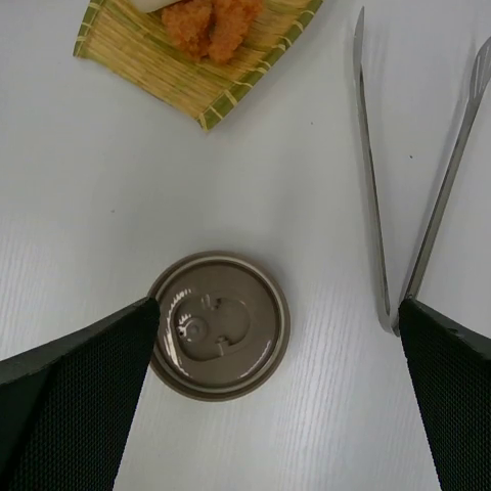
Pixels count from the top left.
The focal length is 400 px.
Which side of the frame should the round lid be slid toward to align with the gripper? right
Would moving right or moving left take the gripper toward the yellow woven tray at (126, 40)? left
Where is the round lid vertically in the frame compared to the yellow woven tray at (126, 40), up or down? down
